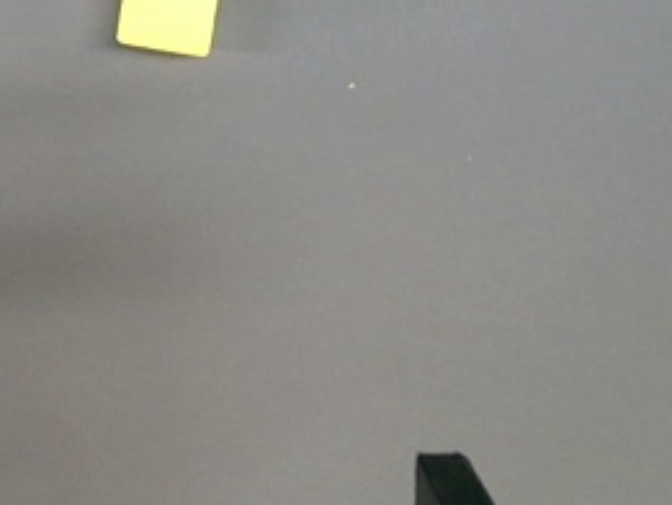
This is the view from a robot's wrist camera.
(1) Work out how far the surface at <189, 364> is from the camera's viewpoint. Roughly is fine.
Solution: 0.61 meters.
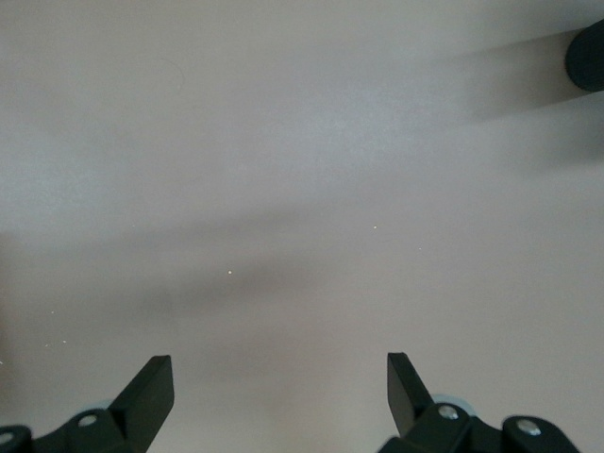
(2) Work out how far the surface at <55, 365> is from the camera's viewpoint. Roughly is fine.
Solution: 0.63 meters.
